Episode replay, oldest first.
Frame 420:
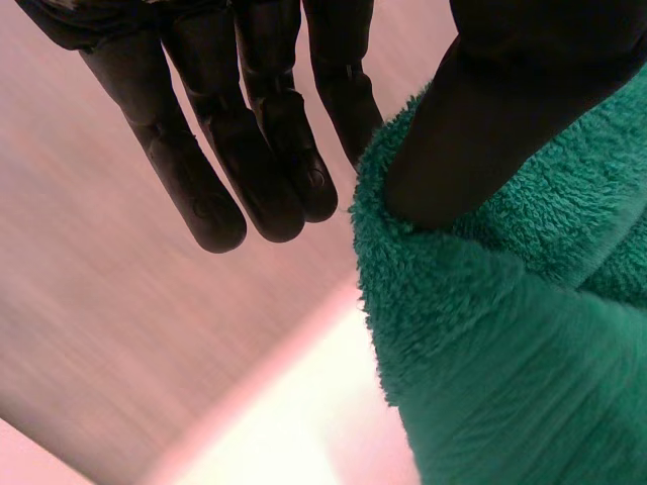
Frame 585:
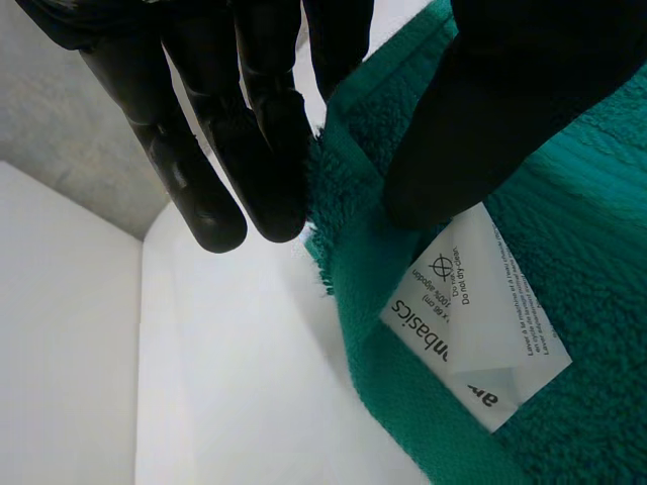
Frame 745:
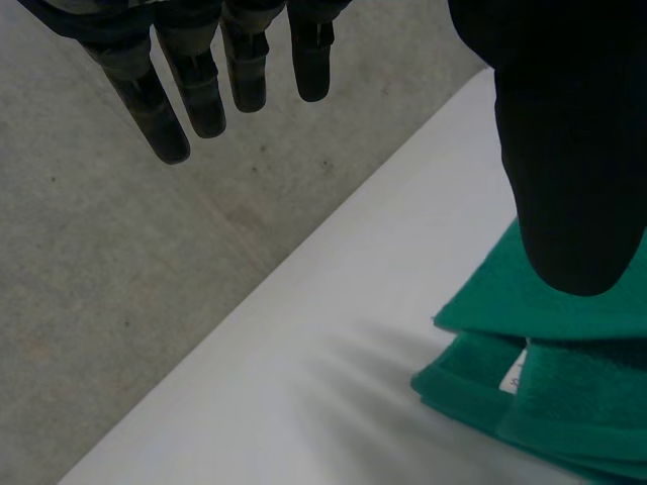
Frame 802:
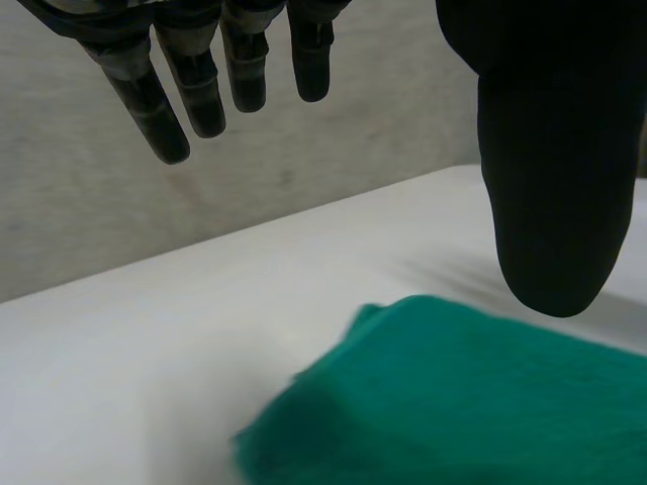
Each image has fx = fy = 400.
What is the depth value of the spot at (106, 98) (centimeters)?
57.1 cm, roughly.

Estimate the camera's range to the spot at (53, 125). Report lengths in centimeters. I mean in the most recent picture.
55.0 cm.

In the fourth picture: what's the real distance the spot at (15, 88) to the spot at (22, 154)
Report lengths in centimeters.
8.5 cm or so.

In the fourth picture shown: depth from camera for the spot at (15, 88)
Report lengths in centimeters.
Maybe 51.9 cm.

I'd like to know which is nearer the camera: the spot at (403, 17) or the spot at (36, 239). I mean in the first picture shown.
It's the spot at (36, 239).

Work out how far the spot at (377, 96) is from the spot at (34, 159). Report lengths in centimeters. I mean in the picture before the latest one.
It comes to 57.5 cm.

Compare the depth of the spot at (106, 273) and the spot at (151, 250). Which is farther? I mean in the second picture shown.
The spot at (151, 250) is farther.

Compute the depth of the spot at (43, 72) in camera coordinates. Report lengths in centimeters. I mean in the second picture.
50.3 cm.

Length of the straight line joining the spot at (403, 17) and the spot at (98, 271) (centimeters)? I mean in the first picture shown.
~61.3 cm

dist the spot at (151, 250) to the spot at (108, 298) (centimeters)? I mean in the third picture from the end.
Close to 12.6 cm.

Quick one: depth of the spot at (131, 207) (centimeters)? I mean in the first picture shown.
Maybe 54.4 cm.

